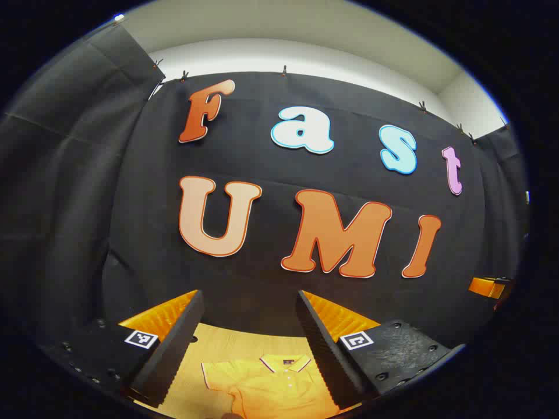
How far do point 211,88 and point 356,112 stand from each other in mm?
677

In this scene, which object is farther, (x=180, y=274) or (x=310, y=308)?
(x=180, y=274)

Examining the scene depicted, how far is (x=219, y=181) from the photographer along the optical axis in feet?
2.205

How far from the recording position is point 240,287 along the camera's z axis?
65.7cm

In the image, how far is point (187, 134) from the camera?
677mm

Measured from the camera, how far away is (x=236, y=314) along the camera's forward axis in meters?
0.655

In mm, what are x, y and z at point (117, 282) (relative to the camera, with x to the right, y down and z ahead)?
(-681, 362, 511)

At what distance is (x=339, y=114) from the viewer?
0.645 metres

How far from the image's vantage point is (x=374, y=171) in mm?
606

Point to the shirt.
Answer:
[268, 384]

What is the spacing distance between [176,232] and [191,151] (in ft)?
1.282

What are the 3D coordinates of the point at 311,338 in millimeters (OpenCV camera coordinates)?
(26, 97, 95)

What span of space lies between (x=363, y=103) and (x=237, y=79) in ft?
1.966

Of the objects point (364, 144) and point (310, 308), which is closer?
point (310, 308)

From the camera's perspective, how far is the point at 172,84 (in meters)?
0.664

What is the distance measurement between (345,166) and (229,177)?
42.6cm

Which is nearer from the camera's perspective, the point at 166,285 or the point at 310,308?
the point at 310,308

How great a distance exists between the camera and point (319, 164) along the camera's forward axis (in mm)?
641
